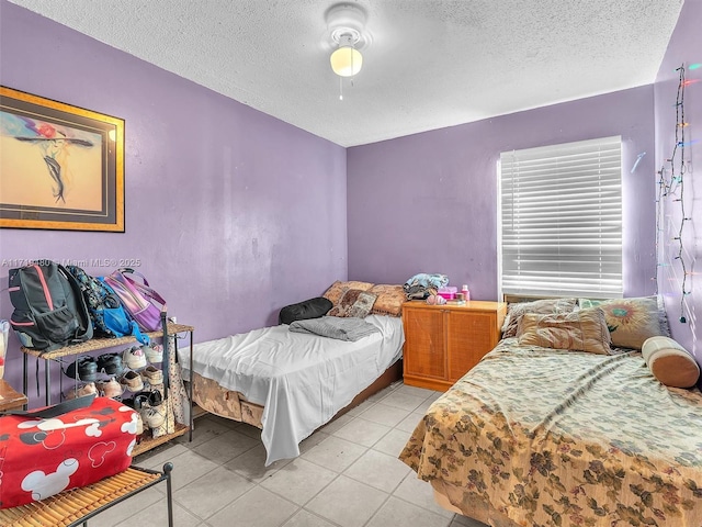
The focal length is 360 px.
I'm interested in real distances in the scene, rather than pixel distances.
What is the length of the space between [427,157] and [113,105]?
2935 mm

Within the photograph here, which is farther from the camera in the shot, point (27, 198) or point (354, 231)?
point (354, 231)

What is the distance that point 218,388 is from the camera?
97.1 inches

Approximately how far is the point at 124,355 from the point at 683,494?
8.83ft

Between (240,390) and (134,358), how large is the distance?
2.19 ft

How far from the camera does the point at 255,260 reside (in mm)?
3426

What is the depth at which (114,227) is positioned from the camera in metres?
2.39

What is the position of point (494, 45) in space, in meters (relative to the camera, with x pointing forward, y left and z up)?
(2.39, -0.94, 1.43)

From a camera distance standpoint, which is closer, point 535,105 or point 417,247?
point 535,105

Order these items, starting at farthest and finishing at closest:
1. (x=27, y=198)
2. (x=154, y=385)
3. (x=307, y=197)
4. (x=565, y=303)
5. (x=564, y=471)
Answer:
(x=307, y=197) → (x=565, y=303) → (x=154, y=385) → (x=27, y=198) → (x=564, y=471)

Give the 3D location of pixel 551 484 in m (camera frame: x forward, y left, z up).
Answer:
(1.36, -0.75, -0.83)

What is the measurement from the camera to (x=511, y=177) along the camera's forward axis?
359cm

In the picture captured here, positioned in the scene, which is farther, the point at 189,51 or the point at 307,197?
the point at 307,197

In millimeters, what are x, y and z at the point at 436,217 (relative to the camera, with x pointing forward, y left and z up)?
(4023, -940, 503)

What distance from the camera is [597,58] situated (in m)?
2.55

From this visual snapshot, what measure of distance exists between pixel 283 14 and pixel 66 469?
7.47ft

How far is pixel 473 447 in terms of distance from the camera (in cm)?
154

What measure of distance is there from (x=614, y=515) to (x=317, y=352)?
5.95ft

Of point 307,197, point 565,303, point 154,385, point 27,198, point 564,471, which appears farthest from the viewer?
point 307,197

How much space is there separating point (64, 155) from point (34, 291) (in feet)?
2.84

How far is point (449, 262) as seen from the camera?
3.96 meters

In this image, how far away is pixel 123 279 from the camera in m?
2.28

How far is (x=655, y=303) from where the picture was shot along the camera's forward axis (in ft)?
8.70
